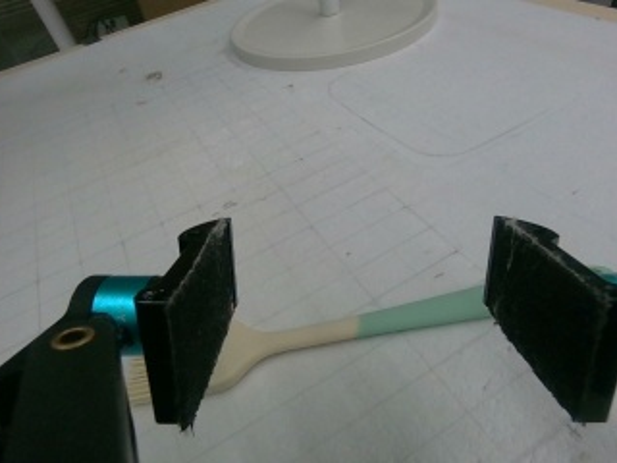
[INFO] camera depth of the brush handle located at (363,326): 172 mm
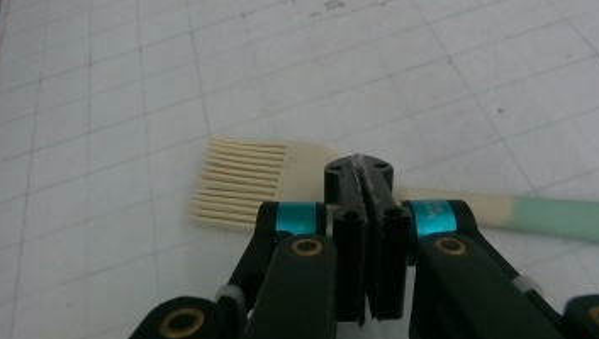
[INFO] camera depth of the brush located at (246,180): 125 mm
